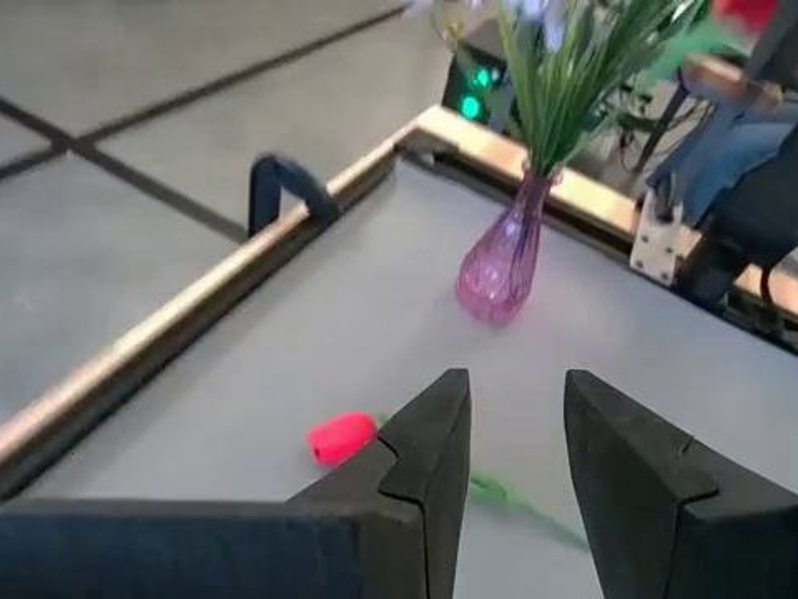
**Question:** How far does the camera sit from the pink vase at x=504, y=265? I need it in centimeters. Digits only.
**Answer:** 47.3

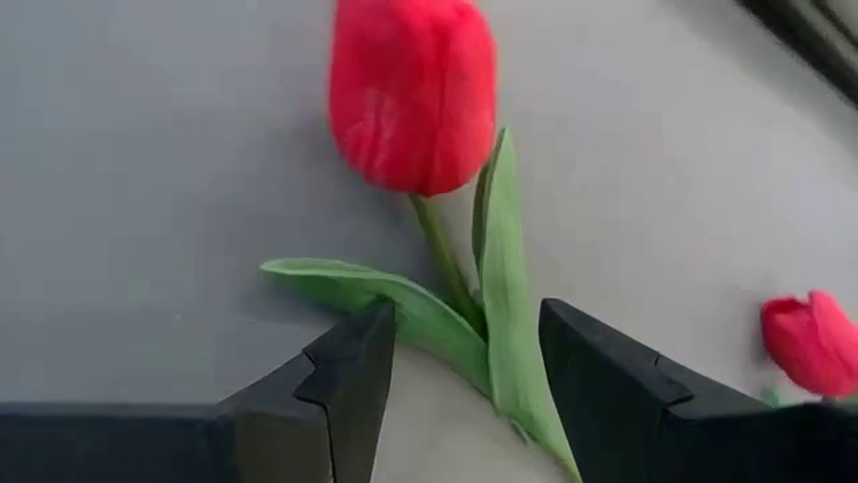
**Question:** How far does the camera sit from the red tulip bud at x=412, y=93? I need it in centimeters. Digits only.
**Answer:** 8.5

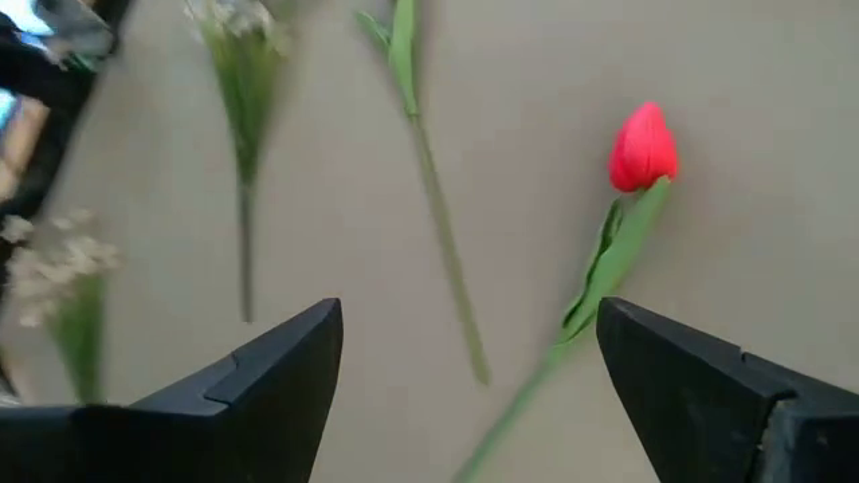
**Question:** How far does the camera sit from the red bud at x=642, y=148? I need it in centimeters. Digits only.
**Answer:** 21.6

